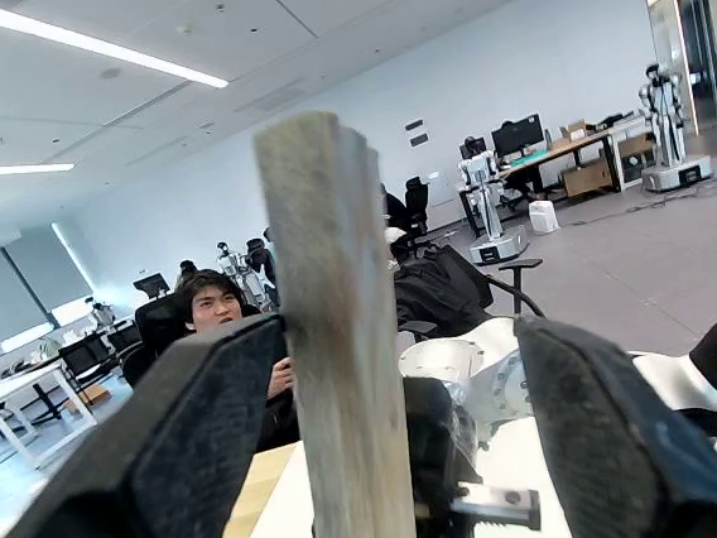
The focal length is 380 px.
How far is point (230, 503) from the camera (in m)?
0.070
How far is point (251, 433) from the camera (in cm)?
7.7
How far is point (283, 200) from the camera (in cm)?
8.4
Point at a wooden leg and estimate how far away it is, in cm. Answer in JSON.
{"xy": [318, 164], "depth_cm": 8.1}
